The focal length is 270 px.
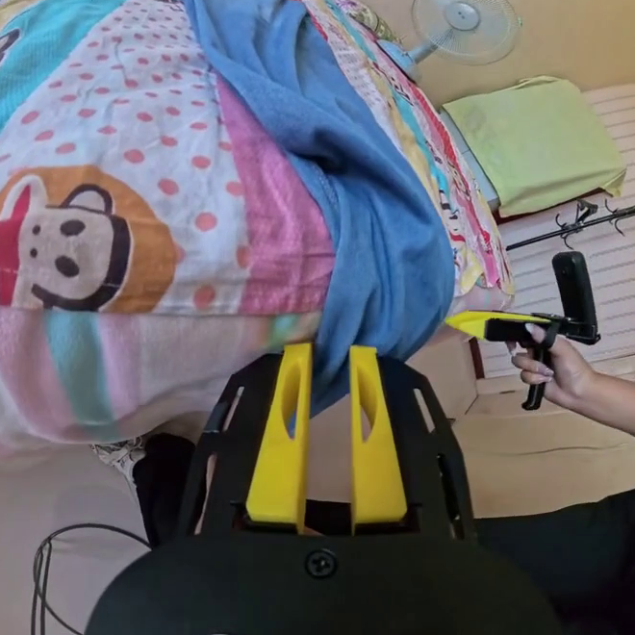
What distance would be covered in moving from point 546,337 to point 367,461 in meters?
0.29

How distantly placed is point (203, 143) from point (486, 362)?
2278mm

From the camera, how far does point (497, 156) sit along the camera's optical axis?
4.292 ft

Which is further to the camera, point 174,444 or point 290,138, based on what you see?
point 174,444

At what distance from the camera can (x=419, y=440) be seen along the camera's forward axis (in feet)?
0.24

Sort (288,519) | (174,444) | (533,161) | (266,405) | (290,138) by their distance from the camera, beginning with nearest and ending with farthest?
(288,519)
(266,405)
(290,138)
(174,444)
(533,161)

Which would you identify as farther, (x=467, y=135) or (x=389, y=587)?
(x=467, y=135)

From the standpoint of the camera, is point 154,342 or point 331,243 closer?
point 154,342

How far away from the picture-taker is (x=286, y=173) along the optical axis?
140mm

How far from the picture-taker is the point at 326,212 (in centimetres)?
14.7

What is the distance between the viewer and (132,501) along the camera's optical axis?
0.49 m

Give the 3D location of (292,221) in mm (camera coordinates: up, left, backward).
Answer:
(48, 13, -133)

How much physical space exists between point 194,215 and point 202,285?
2.8cm

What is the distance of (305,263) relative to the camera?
138 millimetres

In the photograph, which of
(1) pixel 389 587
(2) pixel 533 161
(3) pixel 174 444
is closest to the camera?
(1) pixel 389 587

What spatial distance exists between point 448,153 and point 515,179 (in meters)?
1.02

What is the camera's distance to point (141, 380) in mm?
104

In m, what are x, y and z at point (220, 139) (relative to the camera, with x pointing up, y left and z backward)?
(0.093, 0.051, -0.122)

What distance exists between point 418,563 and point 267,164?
0.17 m

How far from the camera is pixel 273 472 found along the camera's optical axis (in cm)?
6.6

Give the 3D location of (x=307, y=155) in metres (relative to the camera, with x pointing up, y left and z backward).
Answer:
(0.097, 0.007, -0.149)

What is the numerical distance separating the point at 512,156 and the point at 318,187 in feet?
6.15

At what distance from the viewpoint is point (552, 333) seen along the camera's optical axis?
0.23m
